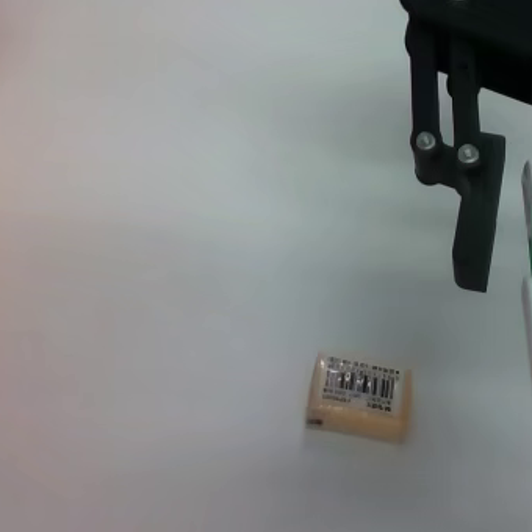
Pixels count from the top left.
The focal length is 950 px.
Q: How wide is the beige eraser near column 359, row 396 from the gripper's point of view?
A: The real-world width of the beige eraser near column 359, row 396 is close to 1.3 in.
